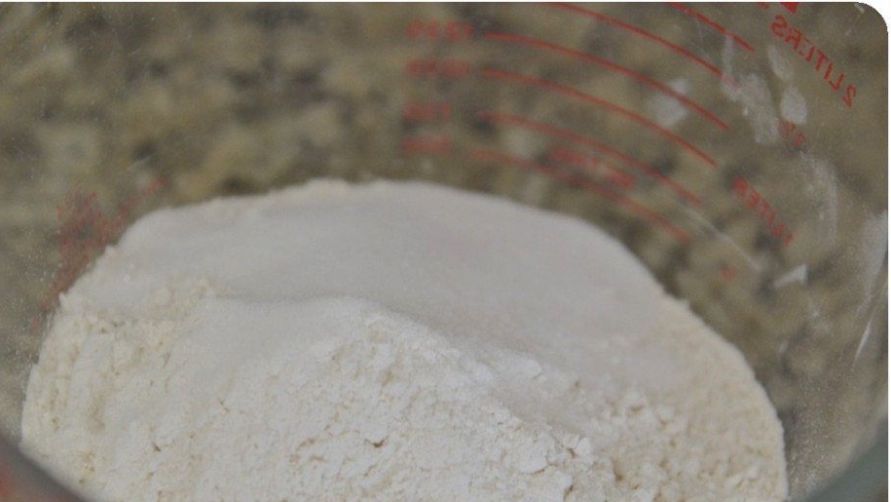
### Is the powdery ingredient less than 80cm away from where the picture was taken? True or false?
True.

### I need to know: is point [540, 6] over 80cm from the camera? True or false?
False.

### what is distance of point [123, 129] to the camera
38.7cm.

### What is the distance between the camera and point [140, 297]?
36.9cm.

### Where along the depth axis is point [70, 384], counting from the camera?
35.2cm.

